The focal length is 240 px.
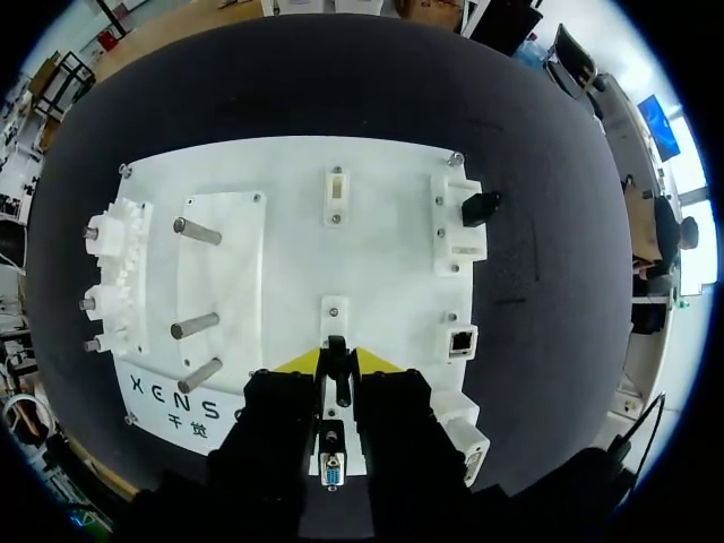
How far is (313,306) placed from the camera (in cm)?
14.2

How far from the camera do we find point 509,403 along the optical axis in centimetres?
15.7

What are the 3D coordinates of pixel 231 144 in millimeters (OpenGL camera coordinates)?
(-85, 87, -143)

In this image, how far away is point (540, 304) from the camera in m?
0.16

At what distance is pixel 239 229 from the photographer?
0.14 m

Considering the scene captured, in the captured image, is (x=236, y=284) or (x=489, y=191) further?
(x=489, y=191)

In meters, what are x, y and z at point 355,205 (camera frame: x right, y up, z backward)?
(0.004, 0.037, -0.146)

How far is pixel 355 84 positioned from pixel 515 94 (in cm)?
19.9

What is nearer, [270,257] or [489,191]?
[270,257]

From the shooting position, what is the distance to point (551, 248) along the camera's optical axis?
16.8 centimetres

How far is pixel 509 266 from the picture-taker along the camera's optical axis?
16.3cm

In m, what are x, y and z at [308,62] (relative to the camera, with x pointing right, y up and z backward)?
(-0.037, 0.185, -0.160)

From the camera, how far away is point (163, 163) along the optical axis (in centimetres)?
13.8

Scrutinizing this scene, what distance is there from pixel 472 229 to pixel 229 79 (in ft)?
0.80

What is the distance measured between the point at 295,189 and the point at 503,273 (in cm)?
16.7

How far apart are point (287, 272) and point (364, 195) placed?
6.8 cm

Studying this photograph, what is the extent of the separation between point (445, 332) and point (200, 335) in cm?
15.4

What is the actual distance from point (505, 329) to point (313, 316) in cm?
15.1

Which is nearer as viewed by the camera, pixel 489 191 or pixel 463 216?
pixel 463 216

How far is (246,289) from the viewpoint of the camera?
134mm

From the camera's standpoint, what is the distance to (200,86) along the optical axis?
151 millimetres
